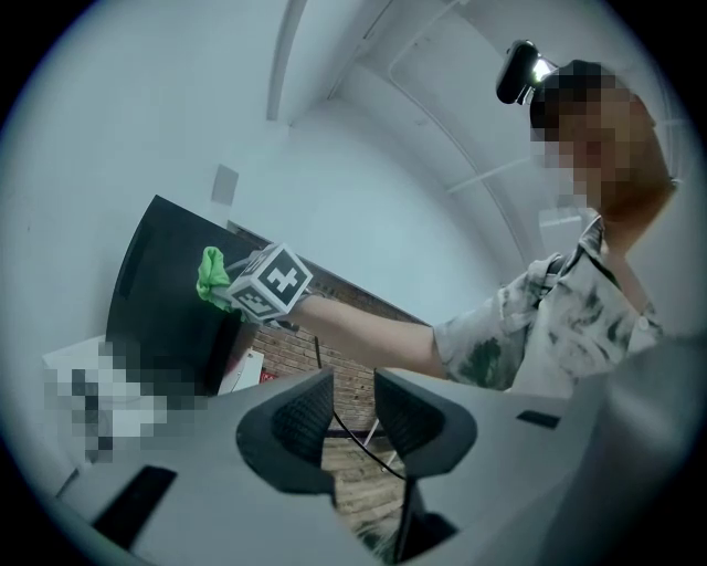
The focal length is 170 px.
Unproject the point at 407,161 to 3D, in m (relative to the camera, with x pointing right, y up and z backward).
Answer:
(0.590, 1.361, -1.559)

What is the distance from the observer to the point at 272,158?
98.3 cm

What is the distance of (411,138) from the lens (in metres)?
1.449

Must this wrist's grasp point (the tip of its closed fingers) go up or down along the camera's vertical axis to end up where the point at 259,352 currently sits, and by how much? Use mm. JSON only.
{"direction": "down", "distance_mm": 442}

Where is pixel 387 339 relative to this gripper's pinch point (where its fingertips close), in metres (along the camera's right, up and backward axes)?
(0.041, -0.028, -0.126)

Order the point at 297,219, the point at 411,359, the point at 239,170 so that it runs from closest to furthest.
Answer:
the point at 411,359
the point at 239,170
the point at 297,219

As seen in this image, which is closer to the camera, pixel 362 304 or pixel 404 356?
pixel 404 356

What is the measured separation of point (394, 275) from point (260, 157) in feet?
4.528

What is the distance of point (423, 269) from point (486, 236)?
5.337 ft

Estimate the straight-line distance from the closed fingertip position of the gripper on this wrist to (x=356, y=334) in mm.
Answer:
133

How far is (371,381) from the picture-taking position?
1524 mm

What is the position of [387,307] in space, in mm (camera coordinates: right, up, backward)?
(319, -223, -1565)

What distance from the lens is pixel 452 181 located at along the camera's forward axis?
1.715 metres

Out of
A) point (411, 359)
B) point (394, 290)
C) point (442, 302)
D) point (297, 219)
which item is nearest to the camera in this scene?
point (411, 359)

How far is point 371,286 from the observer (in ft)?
4.389

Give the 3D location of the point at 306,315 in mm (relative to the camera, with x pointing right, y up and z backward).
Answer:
(-71, -47, -243)

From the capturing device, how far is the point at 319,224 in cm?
114.7

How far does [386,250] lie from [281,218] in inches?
34.13

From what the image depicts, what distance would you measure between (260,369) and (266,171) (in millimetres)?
1266

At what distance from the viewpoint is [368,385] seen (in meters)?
1.507

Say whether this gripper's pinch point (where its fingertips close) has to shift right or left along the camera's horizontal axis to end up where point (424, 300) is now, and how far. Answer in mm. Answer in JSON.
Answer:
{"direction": "right", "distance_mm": 718}

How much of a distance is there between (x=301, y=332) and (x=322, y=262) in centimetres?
55.6

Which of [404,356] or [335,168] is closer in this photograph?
[404,356]

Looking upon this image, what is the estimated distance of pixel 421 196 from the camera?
1.634 meters

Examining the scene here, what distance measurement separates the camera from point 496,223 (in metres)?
1.899

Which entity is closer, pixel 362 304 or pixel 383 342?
pixel 383 342

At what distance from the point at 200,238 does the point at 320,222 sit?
93.6 cm
